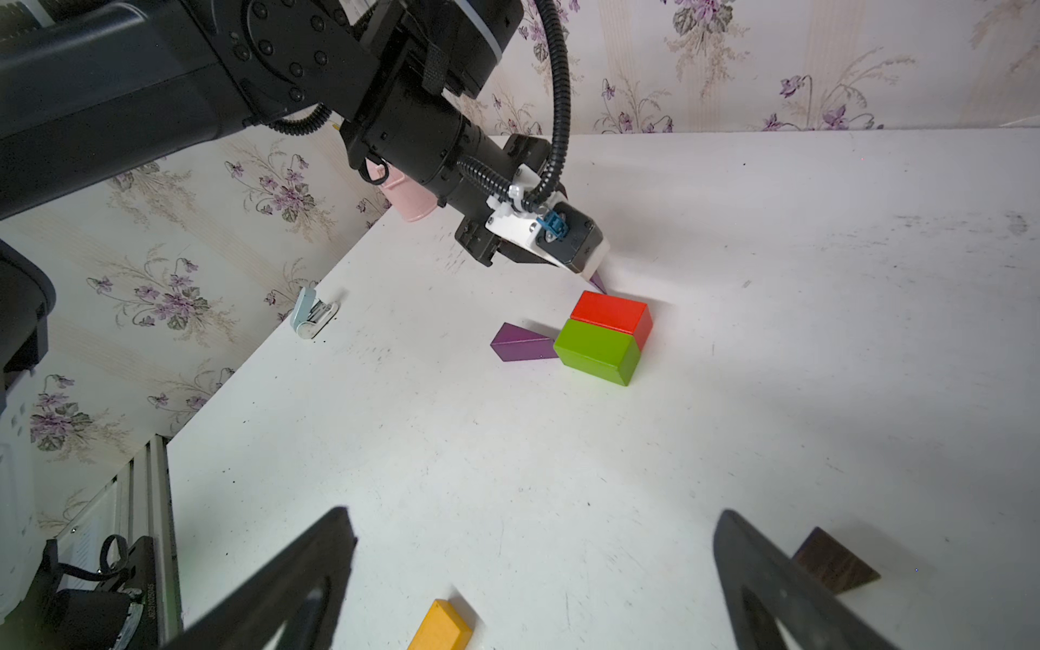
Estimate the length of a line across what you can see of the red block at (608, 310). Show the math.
Physical span ≈ 6.3 cm
Edges: (580, 298), (650, 330)
Span in pixels = √((650 − 580)² + (330 − 298)²) = 77 px
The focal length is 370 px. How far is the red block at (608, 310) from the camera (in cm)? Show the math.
Distance = focal length × physical span / span in pixels = 370 × 6.3 / 77 = 30.3 cm
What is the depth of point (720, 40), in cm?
39.2
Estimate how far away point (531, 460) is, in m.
0.290
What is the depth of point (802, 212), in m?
0.311
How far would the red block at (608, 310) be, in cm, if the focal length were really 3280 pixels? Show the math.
Distance = focal length × physical span / span in pixels = 3280 × 6.3 / 77 = 268.4 cm
